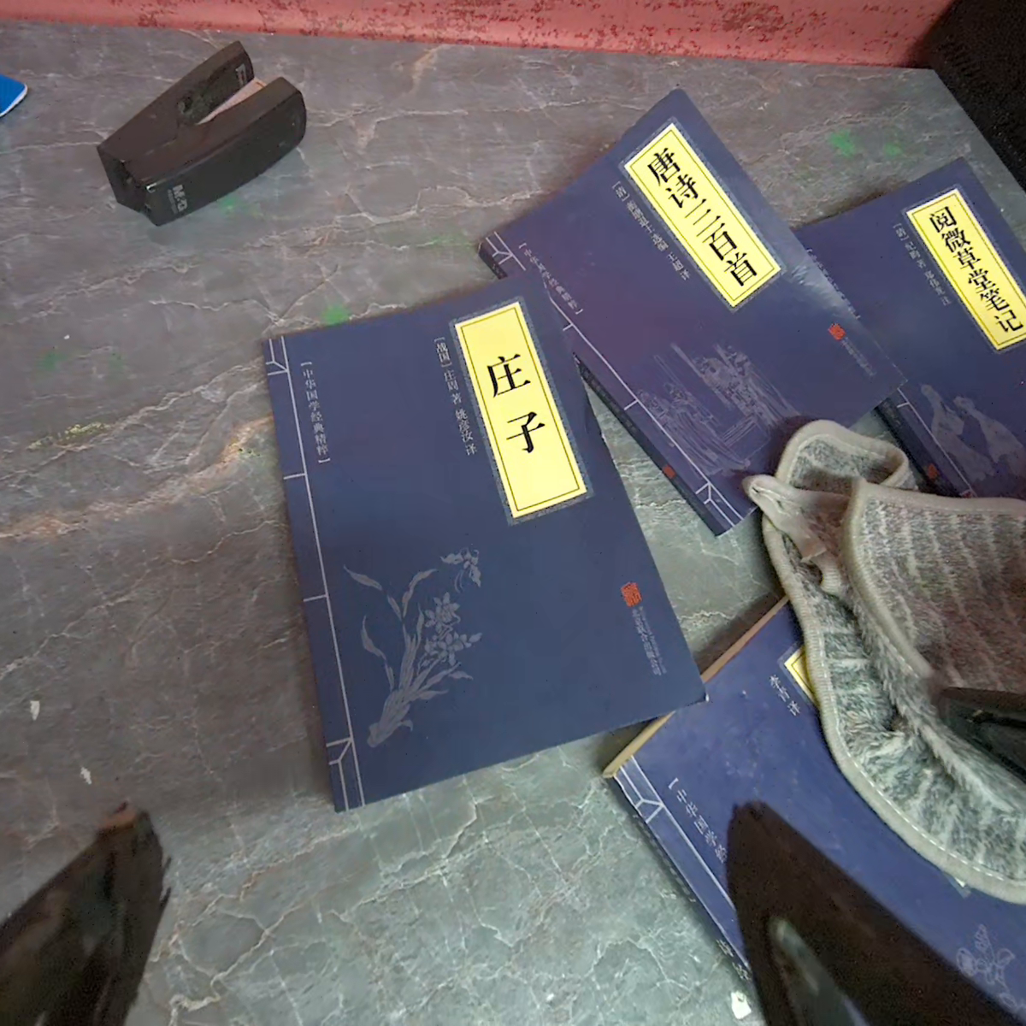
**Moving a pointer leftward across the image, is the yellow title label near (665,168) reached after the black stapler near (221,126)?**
no

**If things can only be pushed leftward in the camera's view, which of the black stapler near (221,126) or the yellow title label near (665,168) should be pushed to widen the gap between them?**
the black stapler

